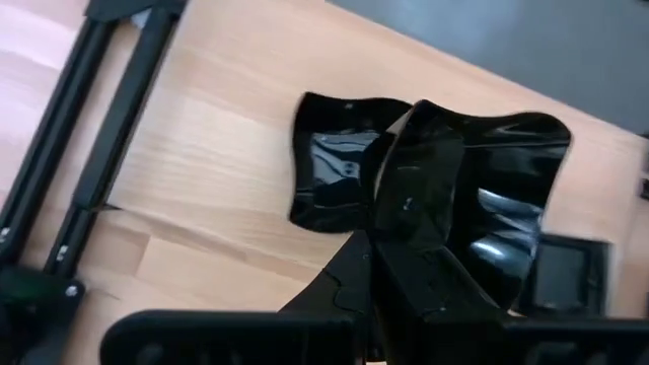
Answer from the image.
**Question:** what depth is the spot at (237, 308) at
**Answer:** 37.2 cm

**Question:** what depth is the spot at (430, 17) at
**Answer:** 135.5 cm

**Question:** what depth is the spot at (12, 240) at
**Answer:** 31.8 cm

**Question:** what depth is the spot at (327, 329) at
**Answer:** 3.5 cm

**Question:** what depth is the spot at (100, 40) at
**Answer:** 34.4 cm

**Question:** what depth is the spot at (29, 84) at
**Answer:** 33.8 cm

